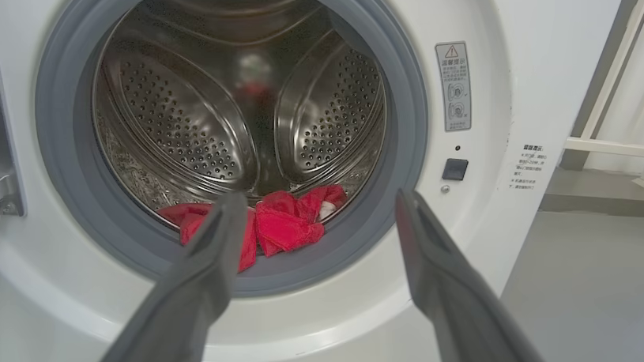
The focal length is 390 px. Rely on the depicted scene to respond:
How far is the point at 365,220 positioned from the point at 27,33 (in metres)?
0.322

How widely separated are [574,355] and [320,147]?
68.6cm

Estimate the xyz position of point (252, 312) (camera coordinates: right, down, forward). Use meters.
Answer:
(-0.074, 0.141, 0.419)

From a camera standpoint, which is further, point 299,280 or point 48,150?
point 299,280

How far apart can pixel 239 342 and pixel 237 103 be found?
1.310ft

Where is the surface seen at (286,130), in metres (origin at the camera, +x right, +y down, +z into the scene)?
(-0.063, -0.090, 0.696)

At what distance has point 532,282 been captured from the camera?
3.336 feet

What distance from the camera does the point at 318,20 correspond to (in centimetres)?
60.4

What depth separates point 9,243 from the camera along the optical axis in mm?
343

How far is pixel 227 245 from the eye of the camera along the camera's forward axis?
88mm

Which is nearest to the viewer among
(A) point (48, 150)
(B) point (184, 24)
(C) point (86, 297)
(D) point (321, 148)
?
(A) point (48, 150)

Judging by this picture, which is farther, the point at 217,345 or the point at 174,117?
the point at 174,117

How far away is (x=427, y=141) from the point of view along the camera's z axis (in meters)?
0.358

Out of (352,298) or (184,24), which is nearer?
(352,298)

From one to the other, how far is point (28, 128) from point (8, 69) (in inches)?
1.87

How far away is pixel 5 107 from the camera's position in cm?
29.1

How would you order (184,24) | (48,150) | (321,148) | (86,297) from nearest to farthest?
(48,150), (86,297), (184,24), (321,148)

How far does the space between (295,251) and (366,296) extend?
9.2 centimetres

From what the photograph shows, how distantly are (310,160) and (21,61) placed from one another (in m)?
0.495

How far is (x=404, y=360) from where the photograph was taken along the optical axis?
1.510 feet

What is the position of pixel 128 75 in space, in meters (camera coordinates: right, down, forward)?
(-0.322, -0.176, 0.634)

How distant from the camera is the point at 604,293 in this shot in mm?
1011

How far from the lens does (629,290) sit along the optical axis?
103.8 centimetres
